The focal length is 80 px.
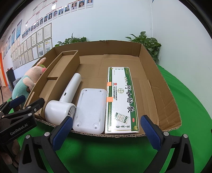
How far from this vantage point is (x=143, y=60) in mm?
274

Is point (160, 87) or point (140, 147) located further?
point (160, 87)

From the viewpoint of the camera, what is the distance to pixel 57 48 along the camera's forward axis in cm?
32.0

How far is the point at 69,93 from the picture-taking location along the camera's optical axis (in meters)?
0.178

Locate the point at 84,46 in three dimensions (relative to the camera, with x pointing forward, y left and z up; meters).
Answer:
(0.316, 0.097, 0.209)

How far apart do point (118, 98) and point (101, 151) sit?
0.110 m

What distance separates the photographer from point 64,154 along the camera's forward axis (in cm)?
11.0

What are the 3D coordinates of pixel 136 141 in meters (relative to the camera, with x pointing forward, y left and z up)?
(0.135, -0.062, -0.098)

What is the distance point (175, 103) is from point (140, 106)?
0.281 ft

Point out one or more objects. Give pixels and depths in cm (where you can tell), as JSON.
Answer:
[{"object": "shallow cardboard tray", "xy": [149, 56], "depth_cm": 22.5}, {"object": "narrow cardboard insert", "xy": [55, 79]}, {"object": "white handheld fan", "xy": [63, 101], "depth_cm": 15.9}]

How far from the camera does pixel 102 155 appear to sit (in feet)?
0.386

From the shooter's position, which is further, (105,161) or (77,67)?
(77,67)

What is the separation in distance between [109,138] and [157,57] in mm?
1009

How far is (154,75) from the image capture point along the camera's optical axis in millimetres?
195

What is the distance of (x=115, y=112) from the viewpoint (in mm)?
143

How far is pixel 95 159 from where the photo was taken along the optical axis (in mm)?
110

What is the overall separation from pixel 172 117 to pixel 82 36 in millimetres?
1276

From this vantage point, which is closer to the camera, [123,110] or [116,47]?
[123,110]
